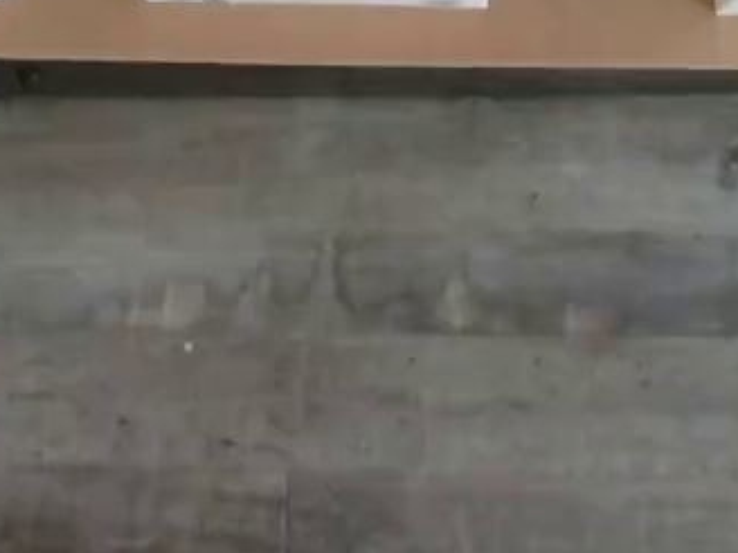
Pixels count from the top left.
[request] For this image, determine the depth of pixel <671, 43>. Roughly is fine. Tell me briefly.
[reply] From where the picture was taken, pixel <671, 43> is about 47cm away.
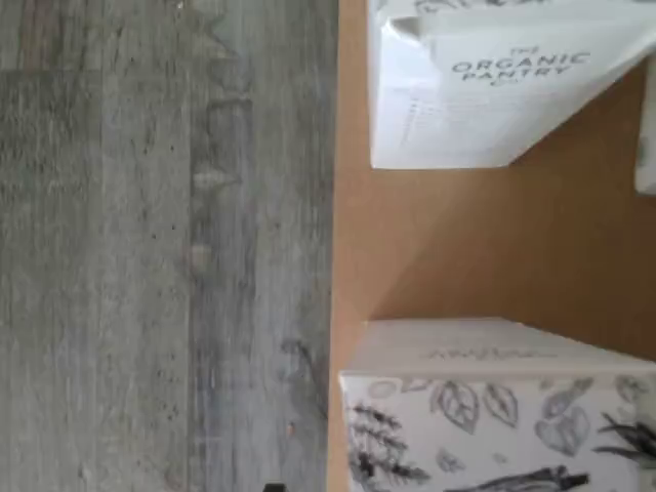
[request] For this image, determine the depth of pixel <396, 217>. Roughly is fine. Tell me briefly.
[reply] From where the picture was taken, pixel <396, 217> is about 31cm away.
